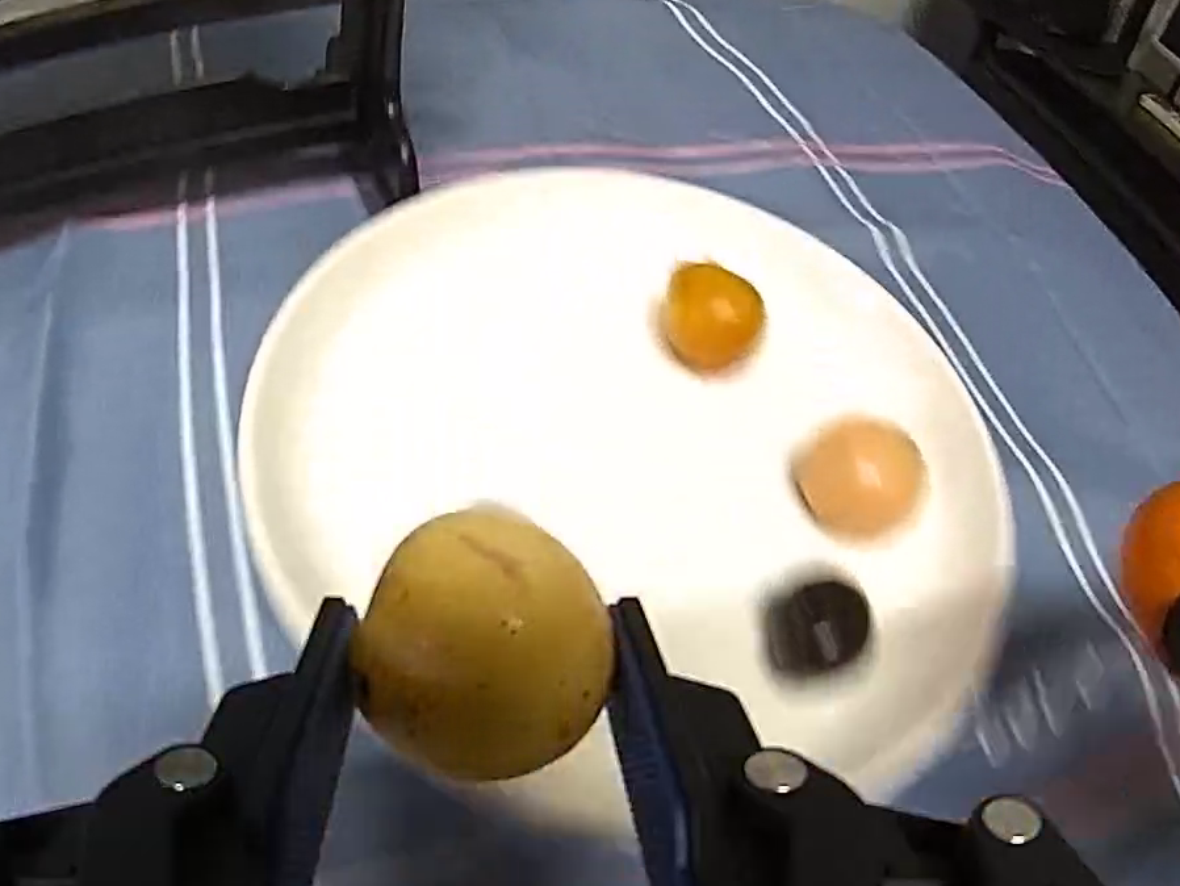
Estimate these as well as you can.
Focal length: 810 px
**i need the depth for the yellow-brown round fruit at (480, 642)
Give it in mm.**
102 millimetres

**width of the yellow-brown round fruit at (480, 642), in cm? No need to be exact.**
4 centimetres

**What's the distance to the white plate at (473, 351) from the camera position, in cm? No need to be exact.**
29 centimetres

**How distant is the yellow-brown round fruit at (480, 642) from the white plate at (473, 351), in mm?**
194 millimetres

